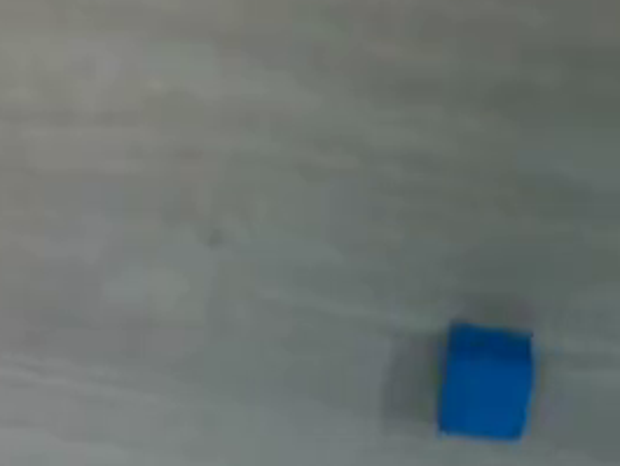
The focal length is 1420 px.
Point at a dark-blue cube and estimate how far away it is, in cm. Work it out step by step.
Pixel: (487, 361)
Endpoints: (480, 437), (494, 328)
Size in pixels = sqrt((494 - 480)**2 + (437 - 328)**2) = 110 px
Real size ~ 3.5 cm
Distance = focal length * real size / size in pixels = 1420 * 3.5 / 110 = 45.2 cm
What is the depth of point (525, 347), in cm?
42.6
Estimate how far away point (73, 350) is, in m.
0.44
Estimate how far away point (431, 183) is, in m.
0.42
